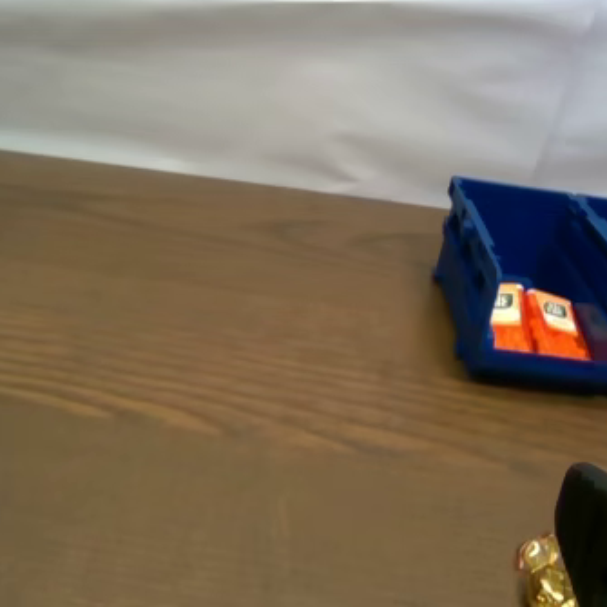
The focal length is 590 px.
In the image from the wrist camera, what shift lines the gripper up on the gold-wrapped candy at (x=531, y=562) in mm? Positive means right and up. [+115, -157]
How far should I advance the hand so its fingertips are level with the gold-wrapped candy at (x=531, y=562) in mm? 116
